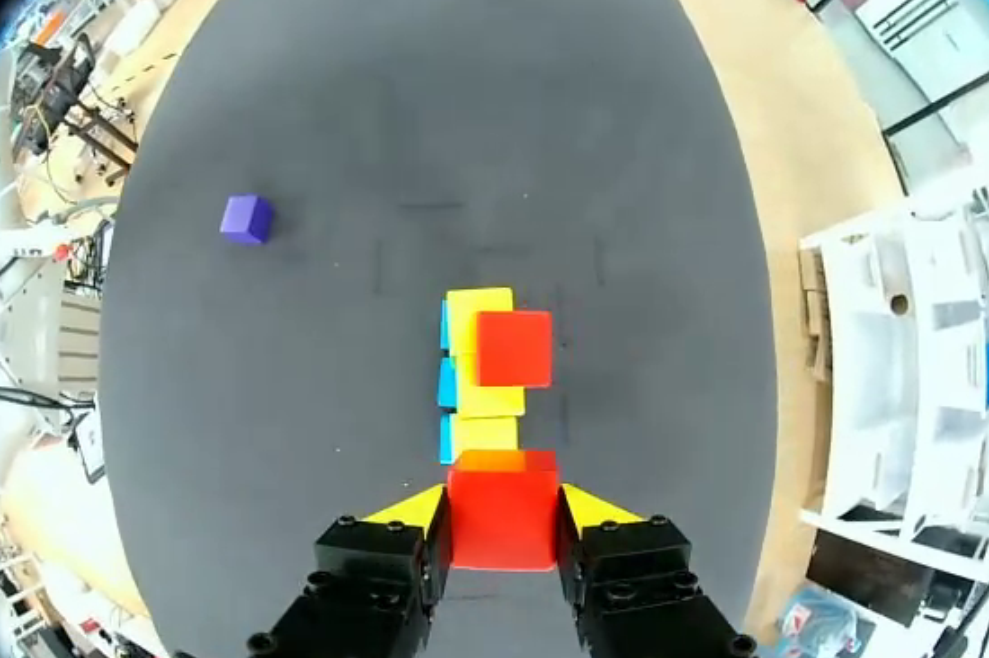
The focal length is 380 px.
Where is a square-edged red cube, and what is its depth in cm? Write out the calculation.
Pixel: (515, 338)
Opposite edges: (477, 349), (551, 349)
Size in pixels = 551 - 477 = 74 px
True size ≈ 2.9 cm
Distance = focal length * true size / size in pixels = 380 * 2.9 / 74 = 14.9 cm
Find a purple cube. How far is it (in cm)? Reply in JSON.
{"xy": [247, 216], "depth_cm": 21.2}
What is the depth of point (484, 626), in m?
0.250
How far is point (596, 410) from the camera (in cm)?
27.2
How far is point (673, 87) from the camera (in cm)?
30.5
